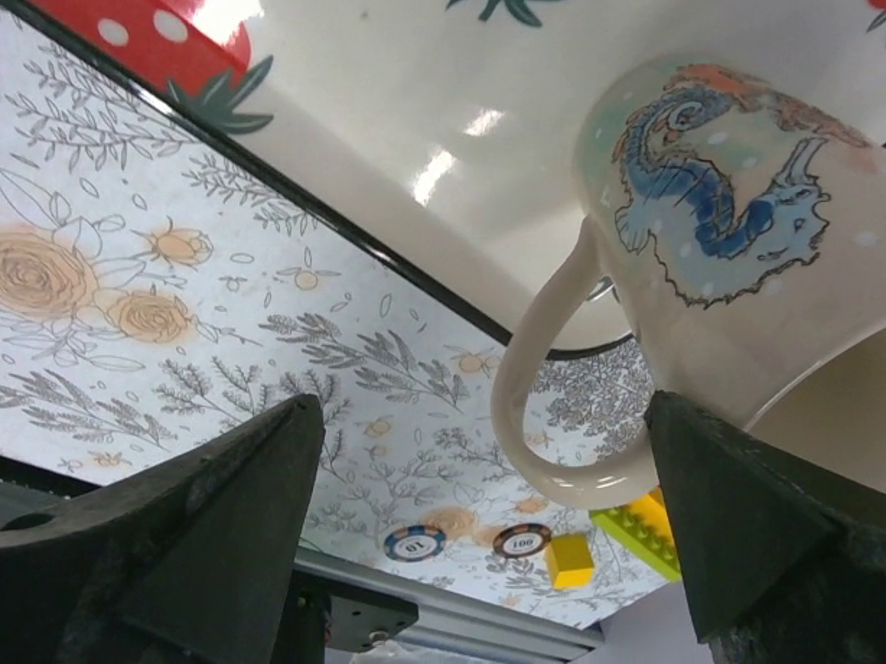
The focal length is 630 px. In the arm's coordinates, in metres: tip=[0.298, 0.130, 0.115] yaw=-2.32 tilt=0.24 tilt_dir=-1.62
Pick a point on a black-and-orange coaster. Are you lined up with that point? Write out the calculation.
Black-and-orange coaster: pixel (521, 540)
Going straight down, the gripper lands at: (432, 183)
Error right in the image ≈ 0.040 m
Error up in the image ≈ -0.272 m
Image right, in the arm's axes = (cos(yaw), sin(yaw)) = (cos(-2.32), sin(-2.32)) = (-0.681, -0.732)
Image up, in the arm's axes = (-sin(yaw), cos(yaw)) = (0.732, -0.681)
Move = error right · image right + error up · image up = 0.040 · (-0.681, -0.732) + (-0.272) · (0.732, -0.681) = (-0.226, 0.156) m
Target = tip + move = (0.298, 0.130) + (-0.226, 0.156) = (0.072, 0.286) m
Length of the move = √((-0.226)² + 0.156²) = 0.275 m
Lined up (within 0.02 m)? 0.275 ≥ 0.02, so no
